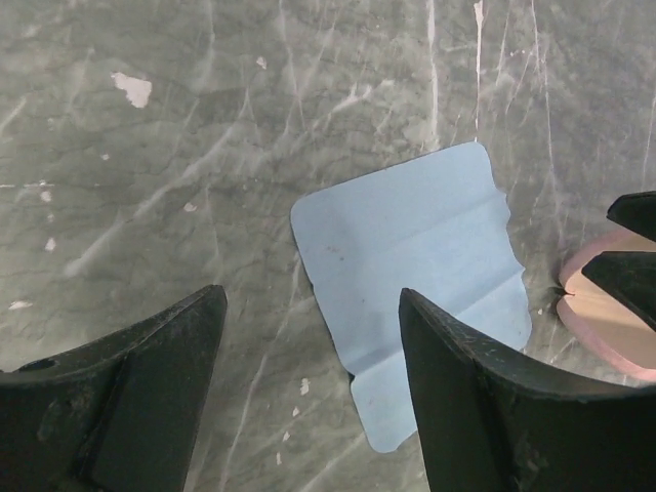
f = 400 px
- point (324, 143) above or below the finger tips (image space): above
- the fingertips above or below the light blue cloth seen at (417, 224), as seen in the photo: below
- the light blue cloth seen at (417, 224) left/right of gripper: right
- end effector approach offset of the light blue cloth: 6.4 centimeters
